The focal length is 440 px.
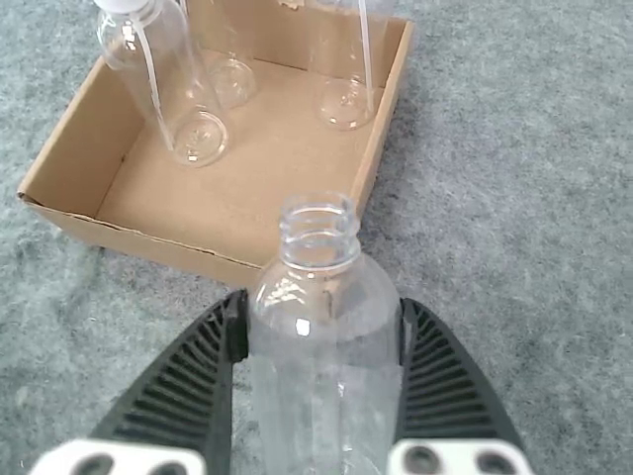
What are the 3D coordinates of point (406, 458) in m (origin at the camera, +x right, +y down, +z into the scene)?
(0.014, 0.037, 0.075)

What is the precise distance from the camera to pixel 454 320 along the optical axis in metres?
0.240

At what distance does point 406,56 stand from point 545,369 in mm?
182

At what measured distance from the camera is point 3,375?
0.232 meters

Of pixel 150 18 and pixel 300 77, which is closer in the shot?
pixel 150 18

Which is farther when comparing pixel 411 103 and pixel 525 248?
pixel 411 103

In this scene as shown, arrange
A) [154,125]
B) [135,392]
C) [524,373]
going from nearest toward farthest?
[135,392] < [524,373] < [154,125]

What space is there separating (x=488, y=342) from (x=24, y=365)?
0.243 metres

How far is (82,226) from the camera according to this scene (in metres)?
0.231

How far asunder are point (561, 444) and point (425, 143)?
7.16 inches

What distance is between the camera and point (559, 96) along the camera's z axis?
30.0cm

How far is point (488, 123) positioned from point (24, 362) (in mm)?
305

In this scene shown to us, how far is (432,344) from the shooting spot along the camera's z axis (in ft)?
0.363

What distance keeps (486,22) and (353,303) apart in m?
0.294

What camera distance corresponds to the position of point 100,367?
9.17 inches

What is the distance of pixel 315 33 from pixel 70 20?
8.17 inches

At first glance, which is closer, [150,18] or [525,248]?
[150,18]

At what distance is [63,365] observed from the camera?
234 mm

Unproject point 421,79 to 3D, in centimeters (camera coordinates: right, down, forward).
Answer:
(6.6, -11.0, 31.0)

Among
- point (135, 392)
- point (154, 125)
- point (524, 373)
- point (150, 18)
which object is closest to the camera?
point (135, 392)

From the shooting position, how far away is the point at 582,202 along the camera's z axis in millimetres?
267

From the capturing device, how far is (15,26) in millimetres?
347

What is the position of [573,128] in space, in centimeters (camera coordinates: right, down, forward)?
(15.9, -7.1, 28.9)
